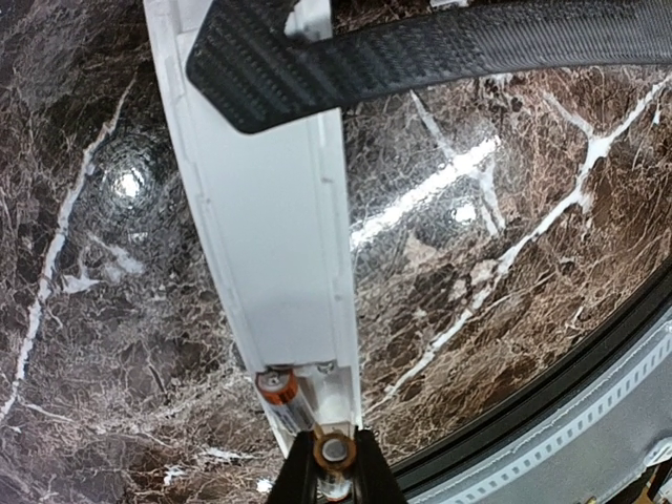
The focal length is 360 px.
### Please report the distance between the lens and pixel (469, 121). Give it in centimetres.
Somewhere near 12 cm.

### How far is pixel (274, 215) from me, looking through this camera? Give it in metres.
About 0.06 m.

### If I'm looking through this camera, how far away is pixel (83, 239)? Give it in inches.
About 5 in from the camera.

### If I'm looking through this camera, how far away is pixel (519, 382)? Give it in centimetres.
19 cm from the camera.

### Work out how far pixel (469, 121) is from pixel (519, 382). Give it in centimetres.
Best guess: 16 cm.

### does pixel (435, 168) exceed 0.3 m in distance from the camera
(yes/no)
no

